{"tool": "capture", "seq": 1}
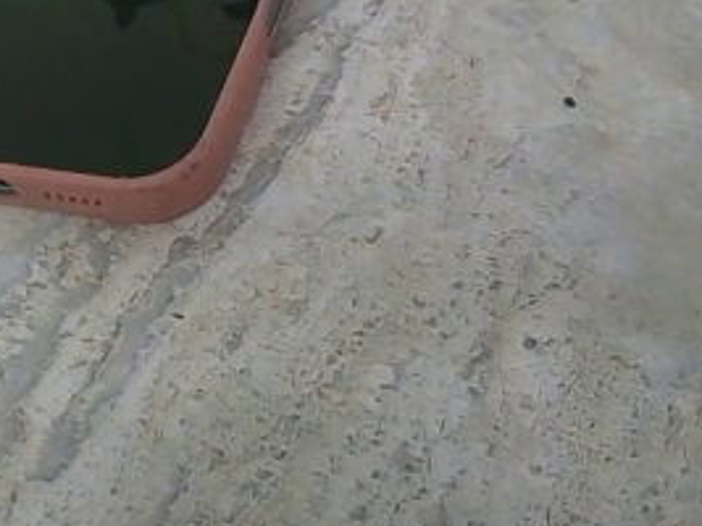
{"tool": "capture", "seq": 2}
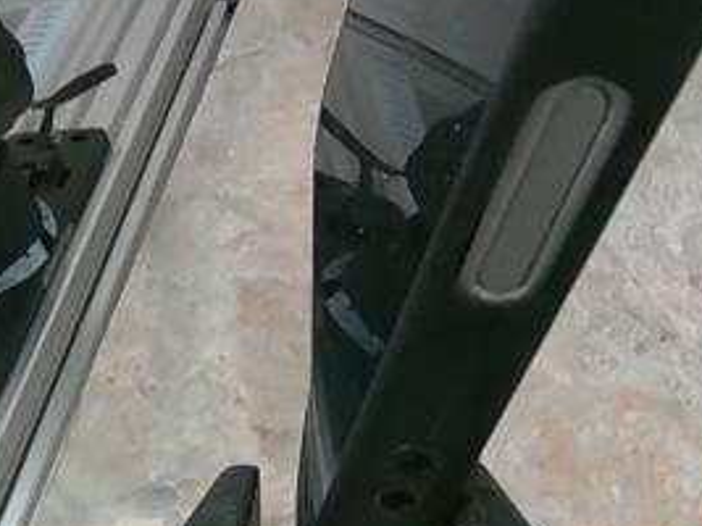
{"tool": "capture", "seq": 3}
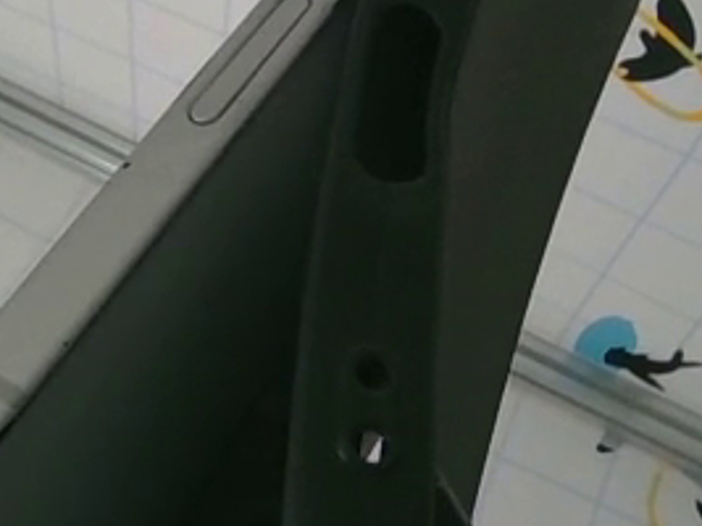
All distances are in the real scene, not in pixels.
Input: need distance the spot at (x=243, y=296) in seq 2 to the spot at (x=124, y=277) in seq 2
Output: Around 2.9 inches.
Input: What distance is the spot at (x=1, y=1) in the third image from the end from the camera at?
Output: The depth is 7.4 inches.
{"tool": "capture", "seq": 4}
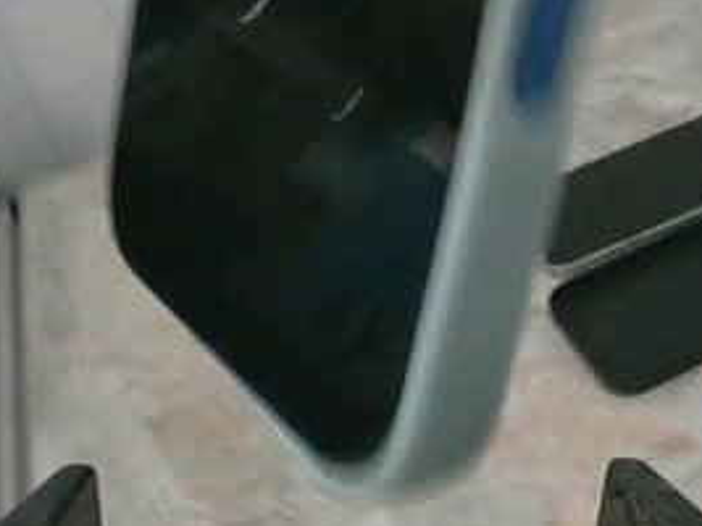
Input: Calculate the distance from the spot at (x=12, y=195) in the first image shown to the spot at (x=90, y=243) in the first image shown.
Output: The distance is about 0.6 inches.
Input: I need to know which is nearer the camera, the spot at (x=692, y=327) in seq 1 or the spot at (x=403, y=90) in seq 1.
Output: The spot at (x=692, y=327) in seq 1 is closer.
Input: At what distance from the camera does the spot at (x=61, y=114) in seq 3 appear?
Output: 35.6 inches, roughly.
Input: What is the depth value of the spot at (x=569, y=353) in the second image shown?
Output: It's about 17.7 inches away.
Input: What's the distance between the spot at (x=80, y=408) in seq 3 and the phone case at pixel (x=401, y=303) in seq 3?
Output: My estimate is 1.1 inches.
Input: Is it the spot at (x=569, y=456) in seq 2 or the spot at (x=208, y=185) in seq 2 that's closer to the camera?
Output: Looks like the spot at (x=569, y=456) in seq 2.
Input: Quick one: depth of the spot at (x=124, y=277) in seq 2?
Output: The depth is 21.2 inches.
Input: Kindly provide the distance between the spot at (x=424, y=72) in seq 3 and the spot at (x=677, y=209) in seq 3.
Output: About 24.9 inches, straight-line.
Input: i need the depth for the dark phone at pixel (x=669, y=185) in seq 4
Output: About 21.5 inches.
